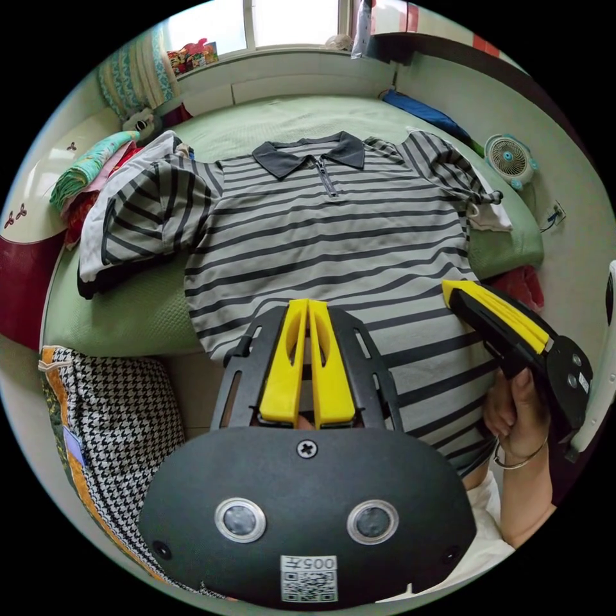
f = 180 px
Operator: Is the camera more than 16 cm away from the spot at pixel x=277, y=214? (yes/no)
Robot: yes
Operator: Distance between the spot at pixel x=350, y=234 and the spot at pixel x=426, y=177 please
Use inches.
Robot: 9.7 in
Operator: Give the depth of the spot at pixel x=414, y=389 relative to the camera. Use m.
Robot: 0.154 m
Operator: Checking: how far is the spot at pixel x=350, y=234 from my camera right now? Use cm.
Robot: 24.2 cm
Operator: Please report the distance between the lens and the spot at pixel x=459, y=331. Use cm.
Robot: 16.1 cm
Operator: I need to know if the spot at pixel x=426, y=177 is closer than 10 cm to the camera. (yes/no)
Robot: no
